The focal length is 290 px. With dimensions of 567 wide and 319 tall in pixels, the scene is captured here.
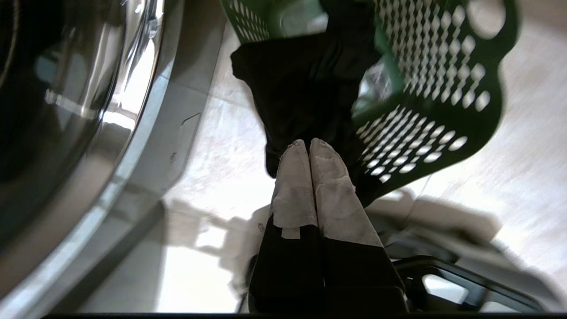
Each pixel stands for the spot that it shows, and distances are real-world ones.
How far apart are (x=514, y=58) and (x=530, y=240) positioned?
47.5 centimetres

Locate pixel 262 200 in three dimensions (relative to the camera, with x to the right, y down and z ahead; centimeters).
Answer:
(-5.7, 10.4, 74.9)

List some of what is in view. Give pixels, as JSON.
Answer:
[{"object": "green perforated laundry basket", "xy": [434, 115]}, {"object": "black garment", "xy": [306, 84]}]

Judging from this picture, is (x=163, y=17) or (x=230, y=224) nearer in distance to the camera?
(x=163, y=17)

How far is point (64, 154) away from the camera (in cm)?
25.3

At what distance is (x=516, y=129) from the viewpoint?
663 millimetres

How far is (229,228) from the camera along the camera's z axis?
78.3 cm

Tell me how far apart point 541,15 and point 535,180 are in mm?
377

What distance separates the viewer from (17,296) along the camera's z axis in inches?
9.36

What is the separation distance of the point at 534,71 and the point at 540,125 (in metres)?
0.126

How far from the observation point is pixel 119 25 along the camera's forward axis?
24.8 cm

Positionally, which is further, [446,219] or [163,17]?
[446,219]

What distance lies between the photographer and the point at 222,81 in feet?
2.068

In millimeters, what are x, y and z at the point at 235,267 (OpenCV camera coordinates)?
(-138, 304, 813)

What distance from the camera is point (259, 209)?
75.6 cm

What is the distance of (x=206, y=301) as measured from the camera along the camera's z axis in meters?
0.844

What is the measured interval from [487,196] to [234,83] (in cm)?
67.9
